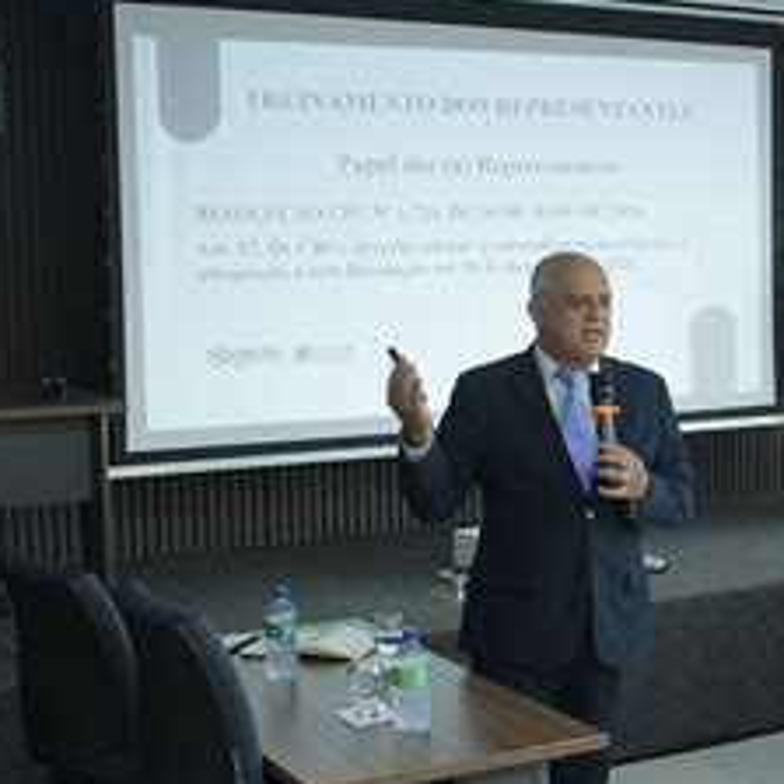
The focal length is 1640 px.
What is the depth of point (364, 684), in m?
3.35
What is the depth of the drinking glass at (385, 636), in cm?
358.0
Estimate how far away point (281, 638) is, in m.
3.57
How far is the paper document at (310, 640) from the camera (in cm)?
375.4
